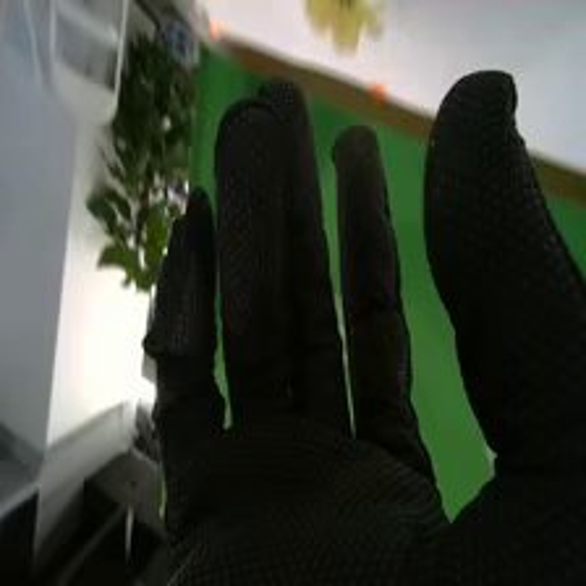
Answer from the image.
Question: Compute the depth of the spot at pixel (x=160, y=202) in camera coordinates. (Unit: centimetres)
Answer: 257.7

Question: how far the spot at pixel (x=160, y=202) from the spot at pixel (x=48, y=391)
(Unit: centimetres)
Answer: 121.7

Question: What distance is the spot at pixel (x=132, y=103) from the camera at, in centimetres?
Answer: 243.0

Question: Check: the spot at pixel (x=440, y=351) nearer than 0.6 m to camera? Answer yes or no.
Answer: no

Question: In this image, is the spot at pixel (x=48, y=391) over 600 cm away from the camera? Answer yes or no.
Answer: no

